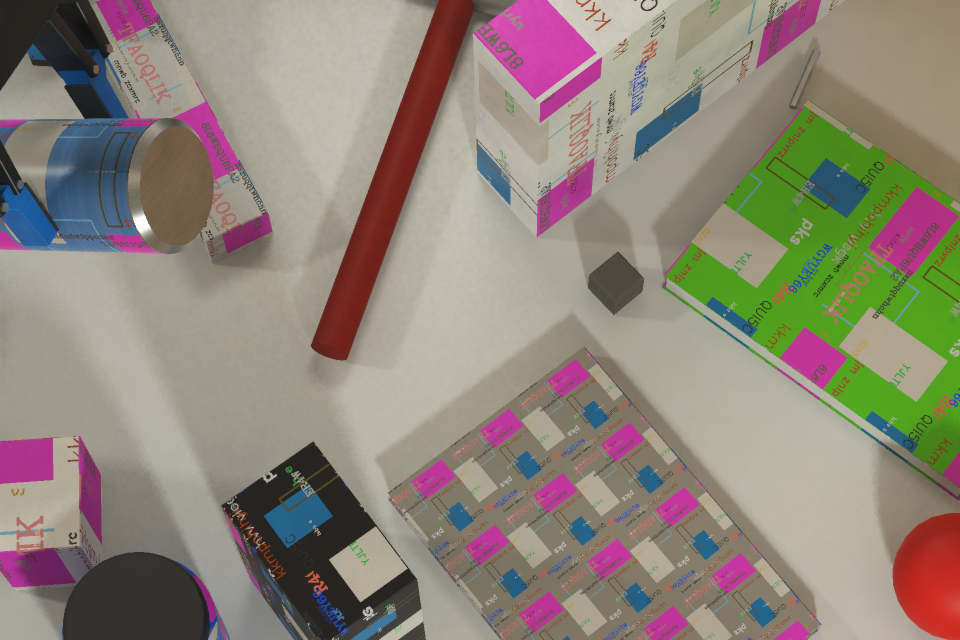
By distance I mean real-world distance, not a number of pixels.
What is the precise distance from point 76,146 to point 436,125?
457mm

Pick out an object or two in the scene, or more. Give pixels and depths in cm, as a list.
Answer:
- book (591,526): 146.4 cm

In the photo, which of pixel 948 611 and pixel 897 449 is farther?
pixel 897 449

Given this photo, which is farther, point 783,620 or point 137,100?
point 137,100

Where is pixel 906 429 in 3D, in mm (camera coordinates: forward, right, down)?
(1479, 264, 68)

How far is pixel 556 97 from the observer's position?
1.38 m

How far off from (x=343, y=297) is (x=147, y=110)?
180 millimetres

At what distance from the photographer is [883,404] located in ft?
4.87

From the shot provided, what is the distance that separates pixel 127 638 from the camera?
1.35 m

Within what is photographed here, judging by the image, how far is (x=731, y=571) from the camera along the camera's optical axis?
57.21 inches

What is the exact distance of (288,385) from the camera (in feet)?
4.97

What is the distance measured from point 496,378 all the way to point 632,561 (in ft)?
0.49

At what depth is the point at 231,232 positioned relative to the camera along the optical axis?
1517mm

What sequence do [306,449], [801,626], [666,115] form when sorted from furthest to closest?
[666,115] → [801,626] → [306,449]

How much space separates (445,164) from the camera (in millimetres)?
1570

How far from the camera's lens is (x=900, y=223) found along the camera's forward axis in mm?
1528

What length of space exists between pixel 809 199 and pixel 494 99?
0.23m

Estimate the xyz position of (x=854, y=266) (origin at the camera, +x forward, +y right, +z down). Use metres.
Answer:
(1.518, 0.238, -0.034)
